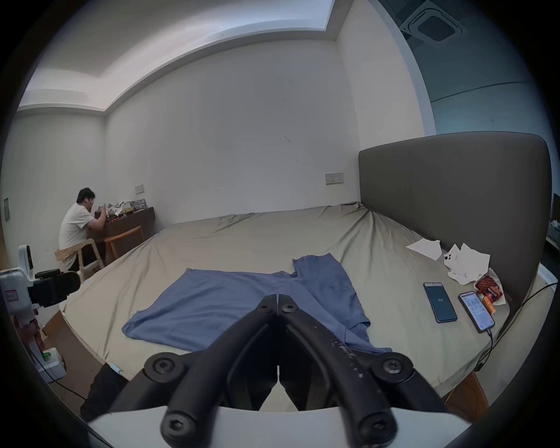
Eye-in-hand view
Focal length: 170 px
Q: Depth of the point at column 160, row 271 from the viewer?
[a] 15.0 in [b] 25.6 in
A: b
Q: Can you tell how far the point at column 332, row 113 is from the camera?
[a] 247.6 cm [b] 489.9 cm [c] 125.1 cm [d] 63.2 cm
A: c
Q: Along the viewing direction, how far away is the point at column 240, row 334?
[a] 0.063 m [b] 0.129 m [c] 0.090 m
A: a
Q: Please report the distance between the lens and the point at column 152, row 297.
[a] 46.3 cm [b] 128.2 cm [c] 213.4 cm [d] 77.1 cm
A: a
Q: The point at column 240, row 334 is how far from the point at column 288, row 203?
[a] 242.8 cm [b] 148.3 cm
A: b
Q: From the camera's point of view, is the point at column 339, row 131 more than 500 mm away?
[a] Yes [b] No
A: a
